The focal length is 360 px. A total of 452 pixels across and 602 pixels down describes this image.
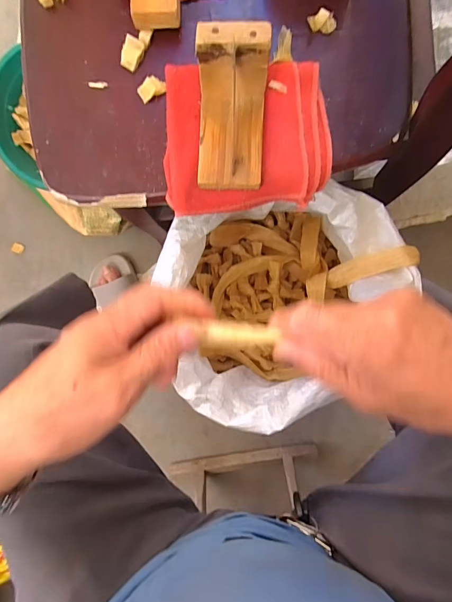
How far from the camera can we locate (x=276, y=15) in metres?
0.356

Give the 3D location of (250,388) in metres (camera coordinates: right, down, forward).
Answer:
(0.034, 0.122, 0.503)

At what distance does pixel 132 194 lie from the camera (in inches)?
14.54

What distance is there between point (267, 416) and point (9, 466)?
0.982ft

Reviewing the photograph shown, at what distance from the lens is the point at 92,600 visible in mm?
334

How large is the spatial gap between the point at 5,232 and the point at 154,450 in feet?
1.967

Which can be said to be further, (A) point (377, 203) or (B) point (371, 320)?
(A) point (377, 203)

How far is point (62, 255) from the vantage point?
0.823 meters

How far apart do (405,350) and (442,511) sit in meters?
0.219

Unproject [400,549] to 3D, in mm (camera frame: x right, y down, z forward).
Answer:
(162, 231, 334)

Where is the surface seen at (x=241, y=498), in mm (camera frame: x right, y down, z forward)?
(34, 436, 795)

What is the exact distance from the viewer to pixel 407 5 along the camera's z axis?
36.8 cm

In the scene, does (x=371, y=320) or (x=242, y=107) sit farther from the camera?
(x=242, y=107)

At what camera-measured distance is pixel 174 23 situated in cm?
35.7

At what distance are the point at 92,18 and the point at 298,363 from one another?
412 millimetres

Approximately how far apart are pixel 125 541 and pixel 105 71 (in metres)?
0.480

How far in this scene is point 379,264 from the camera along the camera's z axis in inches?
18.28

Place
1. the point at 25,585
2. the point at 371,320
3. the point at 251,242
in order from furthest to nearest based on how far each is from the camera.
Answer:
the point at 251,242 → the point at 25,585 → the point at 371,320

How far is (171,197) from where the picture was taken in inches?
14.11

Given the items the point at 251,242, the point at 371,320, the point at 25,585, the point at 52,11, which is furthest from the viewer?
the point at 251,242

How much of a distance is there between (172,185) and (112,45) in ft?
0.538

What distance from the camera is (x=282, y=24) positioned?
35.8cm

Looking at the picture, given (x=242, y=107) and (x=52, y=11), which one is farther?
(x=52, y=11)
